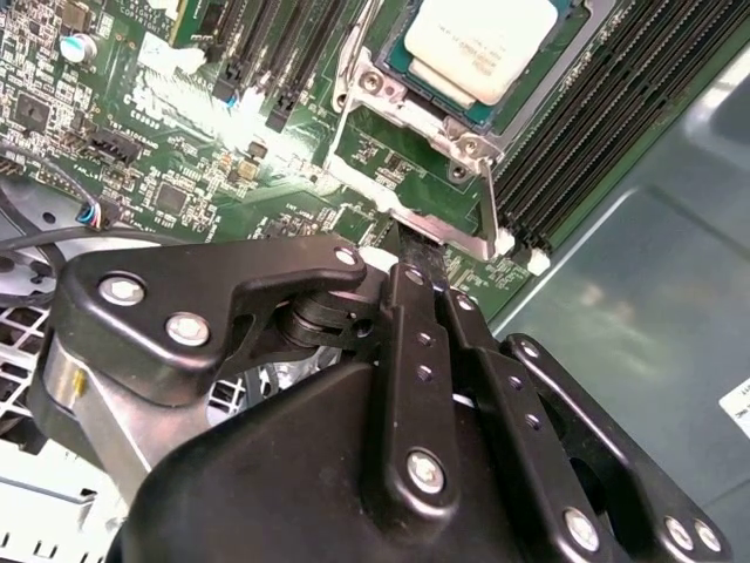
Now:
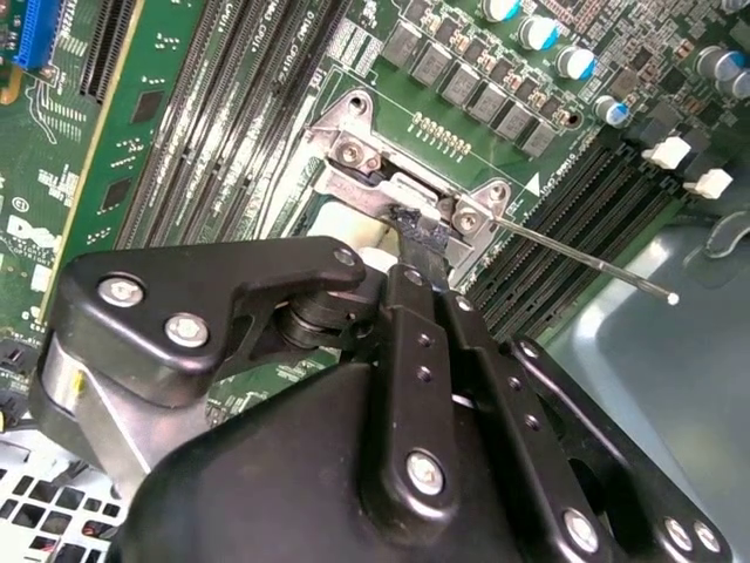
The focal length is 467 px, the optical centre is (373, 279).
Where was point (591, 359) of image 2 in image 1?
[709, 140]
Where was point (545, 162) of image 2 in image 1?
out of view
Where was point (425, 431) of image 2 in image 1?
on the gripper
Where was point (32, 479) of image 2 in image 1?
hidden
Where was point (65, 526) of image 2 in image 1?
hidden
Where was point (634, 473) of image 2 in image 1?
on the gripper
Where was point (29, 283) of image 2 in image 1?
[136, 56]
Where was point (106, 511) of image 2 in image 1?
hidden
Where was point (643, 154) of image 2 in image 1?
out of view
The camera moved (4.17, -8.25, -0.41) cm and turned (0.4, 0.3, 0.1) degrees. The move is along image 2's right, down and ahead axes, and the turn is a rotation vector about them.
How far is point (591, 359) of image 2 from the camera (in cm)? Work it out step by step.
Same point in image 1: (709, 140)
Lens distortion: small
Without the rotation = (709, 140) rotated by (-0.4, -0.3, -0.1) degrees = (704, 143)
Disparity in y = 143 - 359 = -216 px
Pixels from centre = 143 - 279 = -136 px
Depth = (focal length × move down - pixels from centre × move ahead) / disparity = (467 × (-8.25) - (-136) × (-0.41)) / (-216) = (-3852.75 - 55.76) / (-216) = -3908.51 / (-216) = 18.1 cm
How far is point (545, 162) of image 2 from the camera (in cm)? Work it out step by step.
Same point in image 1: out of view, so can't triangulate
Estimated depth ≈ 15.5 cm
